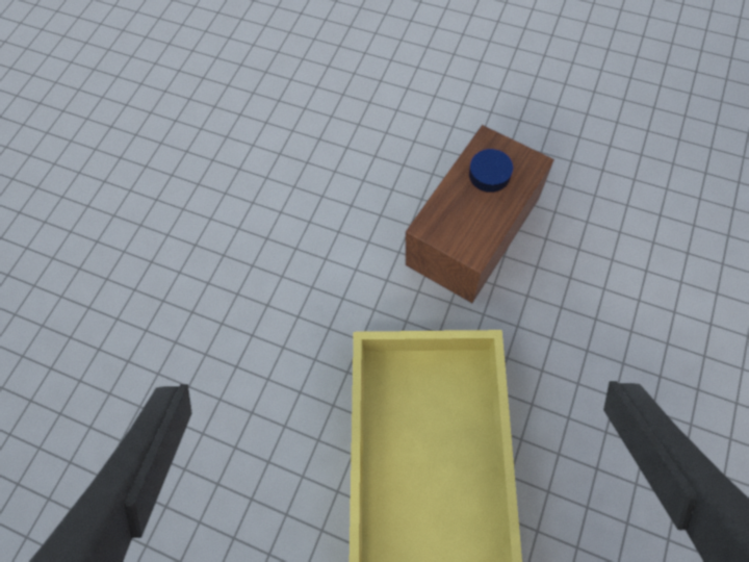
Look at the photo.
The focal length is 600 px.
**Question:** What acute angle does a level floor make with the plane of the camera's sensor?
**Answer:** 24°

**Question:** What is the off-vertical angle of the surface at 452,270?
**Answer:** 0°

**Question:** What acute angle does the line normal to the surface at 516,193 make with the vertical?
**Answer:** 0°

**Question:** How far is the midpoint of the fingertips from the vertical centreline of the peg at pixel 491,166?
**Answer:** 11.9 cm

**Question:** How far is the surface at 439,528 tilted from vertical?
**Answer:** 90°

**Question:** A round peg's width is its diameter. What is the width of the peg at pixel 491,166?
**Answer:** 1.8 cm

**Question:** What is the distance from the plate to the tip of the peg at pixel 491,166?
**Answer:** 0.6 cm

